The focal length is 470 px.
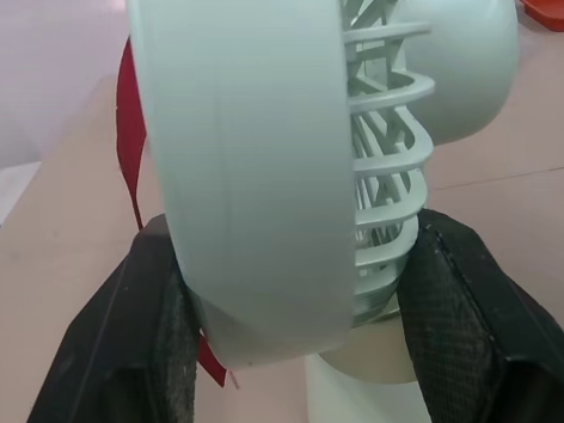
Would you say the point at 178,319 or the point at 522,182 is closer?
the point at 178,319

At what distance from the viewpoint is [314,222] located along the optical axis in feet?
0.21

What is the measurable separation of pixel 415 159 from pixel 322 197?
0.02 meters

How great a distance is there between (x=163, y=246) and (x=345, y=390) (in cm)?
9.4

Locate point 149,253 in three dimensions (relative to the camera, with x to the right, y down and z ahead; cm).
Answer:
(-2.0, 0.6, 7.0)

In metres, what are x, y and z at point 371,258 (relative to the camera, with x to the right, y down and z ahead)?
(0.014, 0.007, 0.076)

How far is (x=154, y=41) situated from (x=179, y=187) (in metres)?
0.02

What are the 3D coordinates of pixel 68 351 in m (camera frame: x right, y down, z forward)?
(-0.027, 0.018, 0.060)

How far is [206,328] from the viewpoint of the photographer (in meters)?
0.07

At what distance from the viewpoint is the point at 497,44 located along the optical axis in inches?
3.84

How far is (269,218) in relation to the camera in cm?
6.2

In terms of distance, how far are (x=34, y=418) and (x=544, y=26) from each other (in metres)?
0.68

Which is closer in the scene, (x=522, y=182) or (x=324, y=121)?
(x=324, y=121)

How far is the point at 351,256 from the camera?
0.07 m

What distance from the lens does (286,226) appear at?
2.46 inches

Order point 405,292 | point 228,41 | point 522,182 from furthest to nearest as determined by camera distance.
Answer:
point 522,182
point 405,292
point 228,41

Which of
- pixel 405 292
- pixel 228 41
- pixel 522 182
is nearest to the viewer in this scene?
pixel 228 41

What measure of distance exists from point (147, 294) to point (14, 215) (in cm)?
45.2

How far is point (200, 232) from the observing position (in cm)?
6.2

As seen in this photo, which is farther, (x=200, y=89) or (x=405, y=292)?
(x=405, y=292)

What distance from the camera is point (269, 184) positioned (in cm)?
6.0

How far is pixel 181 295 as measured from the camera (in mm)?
68

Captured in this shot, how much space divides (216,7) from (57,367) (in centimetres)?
5.0
